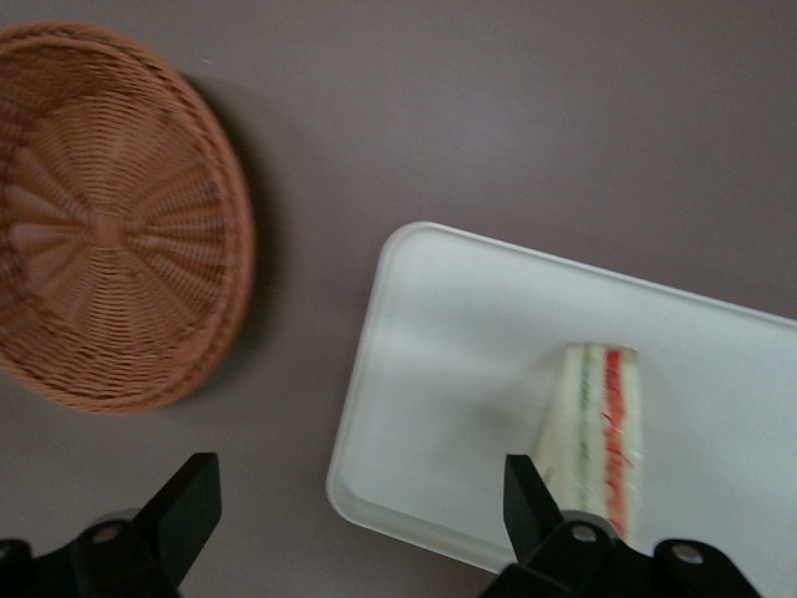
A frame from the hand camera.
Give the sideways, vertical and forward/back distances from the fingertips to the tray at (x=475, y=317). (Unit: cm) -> Right by 7.0 cm / up by 0.8 cm / forward by 21.3 cm.
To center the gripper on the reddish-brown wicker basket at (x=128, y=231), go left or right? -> Left.
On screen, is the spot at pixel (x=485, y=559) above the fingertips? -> No.
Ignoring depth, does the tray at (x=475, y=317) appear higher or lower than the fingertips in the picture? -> Higher.
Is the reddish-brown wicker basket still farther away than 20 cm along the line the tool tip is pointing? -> Yes.
